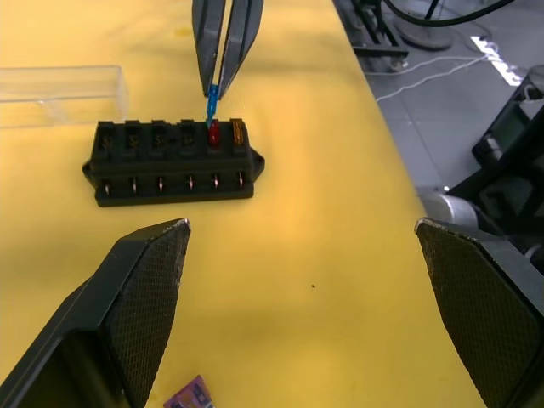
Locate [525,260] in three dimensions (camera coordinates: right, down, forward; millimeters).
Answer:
(52, 12, 67)

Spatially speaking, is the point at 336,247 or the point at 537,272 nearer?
the point at 537,272

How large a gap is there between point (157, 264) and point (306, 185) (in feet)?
0.51

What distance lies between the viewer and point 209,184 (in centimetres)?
19.5

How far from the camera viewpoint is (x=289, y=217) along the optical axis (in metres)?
0.20

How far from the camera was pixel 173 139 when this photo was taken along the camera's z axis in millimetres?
193

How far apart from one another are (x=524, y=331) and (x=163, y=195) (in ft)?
0.56

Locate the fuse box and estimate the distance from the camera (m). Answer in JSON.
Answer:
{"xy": [174, 162], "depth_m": 0.183}

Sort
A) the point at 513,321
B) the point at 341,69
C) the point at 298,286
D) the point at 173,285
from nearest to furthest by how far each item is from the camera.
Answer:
the point at 513,321 → the point at 173,285 → the point at 298,286 → the point at 341,69

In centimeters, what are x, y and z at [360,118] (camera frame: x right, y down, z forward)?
(7.3, -6.8, 26.8)

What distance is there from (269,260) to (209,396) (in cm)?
7.2

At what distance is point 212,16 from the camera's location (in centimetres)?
16.4

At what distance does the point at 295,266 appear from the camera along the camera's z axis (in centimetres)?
18.5

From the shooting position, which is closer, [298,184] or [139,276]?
[139,276]

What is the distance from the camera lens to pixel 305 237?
196 millimetres

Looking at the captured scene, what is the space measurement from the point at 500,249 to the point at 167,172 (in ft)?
0.52

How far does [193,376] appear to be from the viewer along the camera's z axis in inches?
5.91

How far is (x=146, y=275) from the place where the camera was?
70 millimetres
